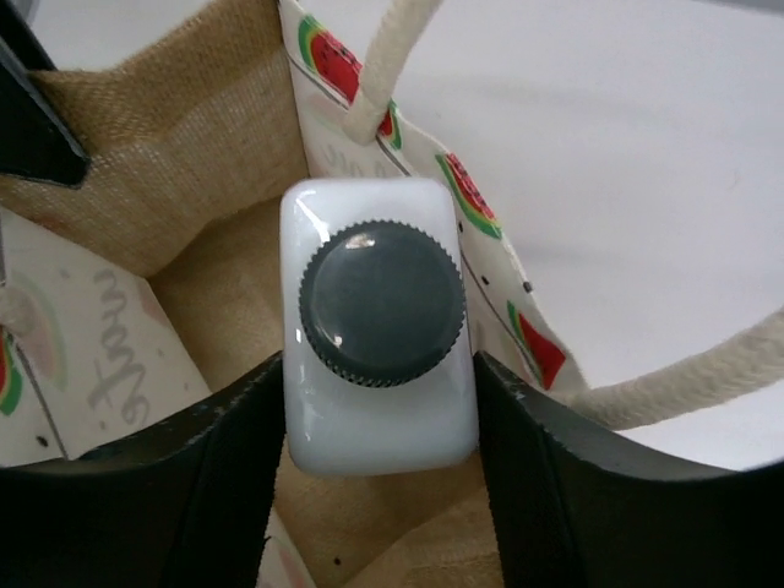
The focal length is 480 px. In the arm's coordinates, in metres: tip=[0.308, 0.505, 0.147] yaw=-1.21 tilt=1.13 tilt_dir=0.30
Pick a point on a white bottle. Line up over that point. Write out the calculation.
White bottle: at (380, 368)
Where the gripper would land: (379, 363)
Error right in the picture ≈ -0.007 m
Error up in the picture ≈ -0.006 m
Picture right, in the arm's axes = (cos(yaw), sin(yaw)) = (cos(-1.21), sin(-1.21)) = (0.353, -0.936)
Picture up, in the arm's axes = (-sin(yaw), cos(yaw)) = (0.936, 0.353)
Move = error right × picture right + error up × picture up = -0.007 × (0.353, -0.936) + (-0.006) × (0.936, 0.353) = (-0.008, 0.004) m
Target = tip + move = (0.308, 0.505) + (-0.008, 0.004) = (0.300, 0.509) m
Length of the move = √((-0.008)² + 0.004²) = 0.009 m
Lined up before moving (within 0.02 m)? 0.009 < 0.02, so yes
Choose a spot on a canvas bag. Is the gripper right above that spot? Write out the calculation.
Canvas bag: at (124, 219)
Where the gripper would land: (379, 363)
Error right in the picture ≈ -0.098 m
Error up in the picture ≈ 0.060 m
Picture right, in the arm's axes = (cos(yaw), sin(yaw)) = (cos(-1.21), sin(-1.21)) = (0.353, -0.936)
Picture up, in the arm's axes = (-sin(yaw), cos(yaw)) = (0.936, 0.353)
Move = error right × picture right + error up × picture up = -0.098 × (0.353, -0.936) + 0.060 × (0.936, 0.353) = (0.022, 0.113) m
Target = tip + move = (0.308, 0.505) + (0.022, 0.113) = (0.330, 0.618) m
Length of the move = √(0.022² + 0.113²) = 0.115 m
Lined up (within 0.02 m)? 0.115 ≥ 0.02, so no
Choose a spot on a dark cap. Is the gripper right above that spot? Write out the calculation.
Dark cap: at (382, 297)
Where the gripper would land: (379, 363)
Error right in the picture ≈ -0.006 m
Error up in the picture ≈ 0.009 m
Picture right, in the arm's axes = (cos(yaw), sin(yaw)) = (cos(-1.21), sin(-1.21)) = (0.353, -0.936)
Picture up, in the arm's axes = (-sin(yaw), cos(yaw)) = (0.936, 0.353)
Move = error right × picture right + error up × picture up = -0.006 × (0.353, -0.936) + 0.009 × (0.936, 0.353) = (0.006, 0.009) m
Target = tip + move = (0.308, 0.505) + (0.006, 0.009) = (0.314, 0.514) m
Length of the move = √(0.006² + 0.009²) = 0.011 m
Lined up (within 0.02 m)? 0.011 < 0.02, so yes
